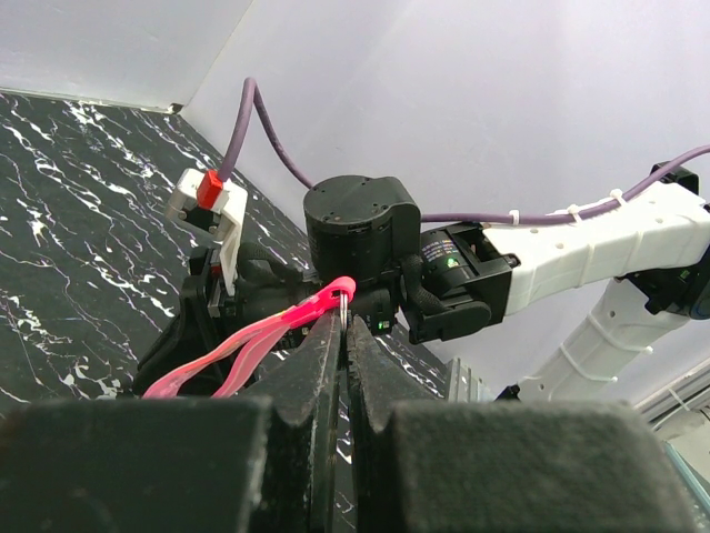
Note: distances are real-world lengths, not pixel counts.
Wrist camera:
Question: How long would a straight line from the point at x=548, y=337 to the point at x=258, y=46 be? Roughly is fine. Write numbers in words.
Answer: seventy-eight centimetres

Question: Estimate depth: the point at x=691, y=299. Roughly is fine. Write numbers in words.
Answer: thirty-eight centimetres

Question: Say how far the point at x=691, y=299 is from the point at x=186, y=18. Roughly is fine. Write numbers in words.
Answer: eighty centimetres

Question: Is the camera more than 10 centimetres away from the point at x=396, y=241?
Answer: yes

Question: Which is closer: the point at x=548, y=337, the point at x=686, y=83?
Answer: the point at x=686, y=83

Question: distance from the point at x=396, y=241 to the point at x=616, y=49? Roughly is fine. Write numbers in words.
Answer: sixty-three centimetres

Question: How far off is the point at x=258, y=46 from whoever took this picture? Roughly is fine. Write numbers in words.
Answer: eighty-two centimetres

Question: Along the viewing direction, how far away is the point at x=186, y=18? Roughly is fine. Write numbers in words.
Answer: seventy-one centimetres

